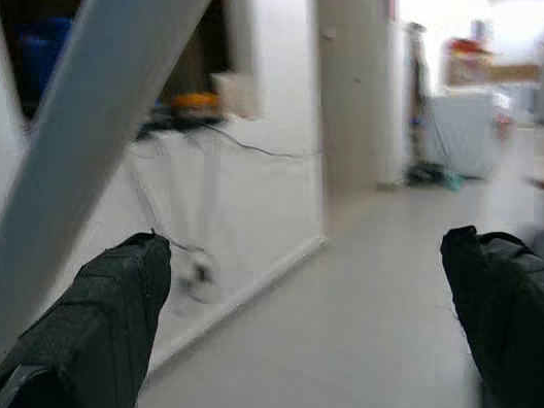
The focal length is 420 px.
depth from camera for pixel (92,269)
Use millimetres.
83
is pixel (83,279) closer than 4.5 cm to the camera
no
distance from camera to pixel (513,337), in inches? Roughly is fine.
3
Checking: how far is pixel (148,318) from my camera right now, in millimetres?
89
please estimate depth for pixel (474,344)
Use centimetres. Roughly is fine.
9
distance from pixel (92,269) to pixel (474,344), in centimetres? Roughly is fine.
8
